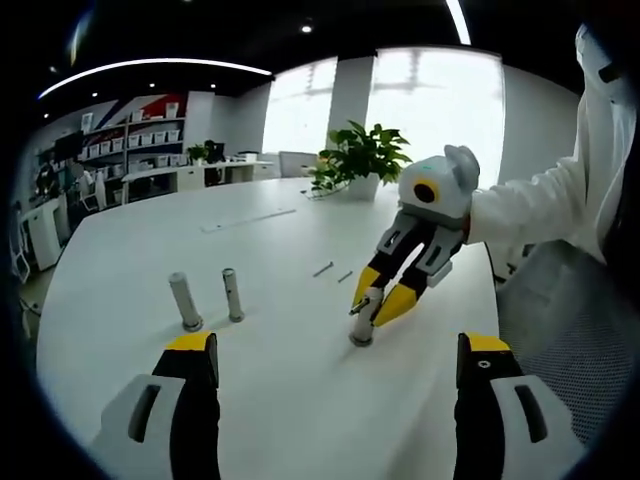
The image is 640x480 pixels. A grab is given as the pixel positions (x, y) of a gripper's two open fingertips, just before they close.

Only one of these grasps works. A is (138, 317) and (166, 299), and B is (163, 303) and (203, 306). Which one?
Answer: B

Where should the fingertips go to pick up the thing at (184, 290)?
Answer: [[167, 307], [201, 296]]

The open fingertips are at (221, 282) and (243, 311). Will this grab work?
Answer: Yes

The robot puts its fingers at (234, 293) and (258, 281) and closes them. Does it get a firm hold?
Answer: No

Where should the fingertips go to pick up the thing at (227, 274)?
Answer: [[223, 288], [242, 302]]

